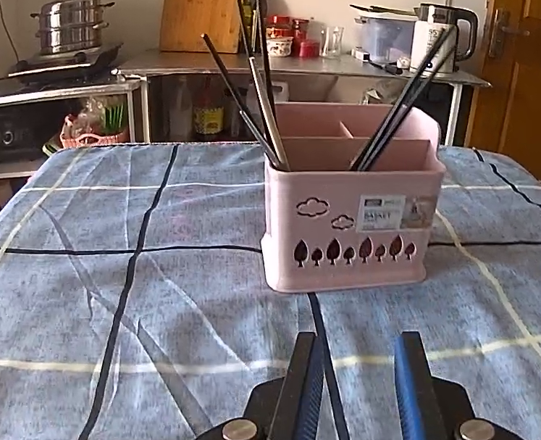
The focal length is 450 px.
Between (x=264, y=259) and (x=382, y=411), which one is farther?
(x=264, y=259)

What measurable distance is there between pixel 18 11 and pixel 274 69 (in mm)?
1192

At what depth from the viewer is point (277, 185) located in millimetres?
342

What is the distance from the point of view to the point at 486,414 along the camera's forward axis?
0.828 ft

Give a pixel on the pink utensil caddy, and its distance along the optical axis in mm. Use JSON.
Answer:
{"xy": [347, 230], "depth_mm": 364}

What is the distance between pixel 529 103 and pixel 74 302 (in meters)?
1.651

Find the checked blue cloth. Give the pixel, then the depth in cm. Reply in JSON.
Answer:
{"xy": [93, 301], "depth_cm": 36.1}

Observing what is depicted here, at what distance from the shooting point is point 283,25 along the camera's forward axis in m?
1.577

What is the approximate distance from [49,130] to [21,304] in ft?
4.130

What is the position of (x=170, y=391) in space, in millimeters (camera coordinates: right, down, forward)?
(-71, 113, 282)

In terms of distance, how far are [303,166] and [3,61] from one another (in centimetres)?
171.3

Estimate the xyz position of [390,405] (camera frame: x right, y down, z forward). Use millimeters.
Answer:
(75, 123, 268)

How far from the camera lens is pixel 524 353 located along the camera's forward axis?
29.4 centimetres

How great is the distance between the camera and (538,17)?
4.198ft

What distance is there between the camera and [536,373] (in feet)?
0.902

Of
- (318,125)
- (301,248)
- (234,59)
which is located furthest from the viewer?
(234,59)

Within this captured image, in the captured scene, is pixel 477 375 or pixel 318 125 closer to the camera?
pixel 477 375

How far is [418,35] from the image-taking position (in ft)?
4.244

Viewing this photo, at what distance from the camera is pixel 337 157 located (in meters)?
0.377
